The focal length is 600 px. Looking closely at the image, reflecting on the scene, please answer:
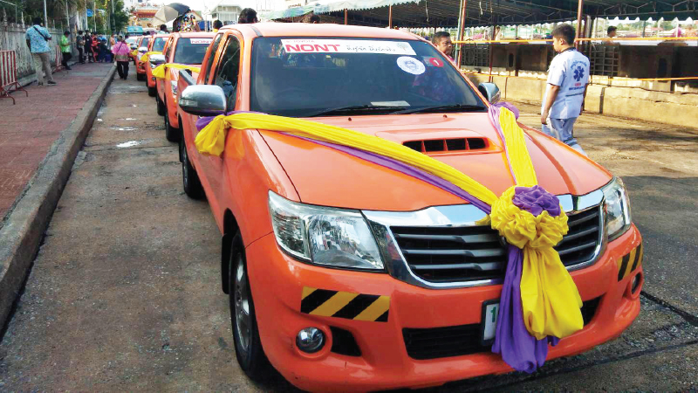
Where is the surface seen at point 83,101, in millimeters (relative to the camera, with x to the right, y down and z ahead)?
(-6025, -2147, 13672)

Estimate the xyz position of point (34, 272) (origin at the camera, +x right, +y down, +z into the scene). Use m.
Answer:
(-2.28, 0.55, 4.36)

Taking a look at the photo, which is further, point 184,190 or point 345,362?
point 184,190

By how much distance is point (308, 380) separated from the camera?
2330 mm

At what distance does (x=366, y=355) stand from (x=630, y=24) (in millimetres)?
25688

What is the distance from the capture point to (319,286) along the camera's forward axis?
2.29m

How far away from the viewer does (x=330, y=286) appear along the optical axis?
89.9 inches

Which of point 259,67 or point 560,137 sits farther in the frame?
point 560,137

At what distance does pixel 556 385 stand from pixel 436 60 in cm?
225

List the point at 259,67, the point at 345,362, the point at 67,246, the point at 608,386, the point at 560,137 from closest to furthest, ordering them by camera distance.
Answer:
the point at 345,362, the point at 608,386, the point at 259,67, the point at 67,246, the point at 560,137

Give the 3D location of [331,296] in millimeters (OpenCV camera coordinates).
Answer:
(-68, 378, 2283)

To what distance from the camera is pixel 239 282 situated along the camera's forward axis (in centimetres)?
298

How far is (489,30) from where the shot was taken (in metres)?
25.7

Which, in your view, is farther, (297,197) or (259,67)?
(259,67)

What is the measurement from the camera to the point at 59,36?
3225 centimetres

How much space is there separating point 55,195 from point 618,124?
33.8 feet

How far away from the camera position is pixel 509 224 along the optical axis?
228cm

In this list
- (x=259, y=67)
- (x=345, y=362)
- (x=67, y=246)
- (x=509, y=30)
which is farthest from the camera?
(x=509, y=30)

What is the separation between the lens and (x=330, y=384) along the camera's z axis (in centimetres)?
231

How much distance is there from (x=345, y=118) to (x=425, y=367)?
60.8 inches

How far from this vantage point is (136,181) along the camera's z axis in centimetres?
704

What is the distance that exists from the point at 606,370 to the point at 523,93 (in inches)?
563

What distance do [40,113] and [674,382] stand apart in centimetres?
1162
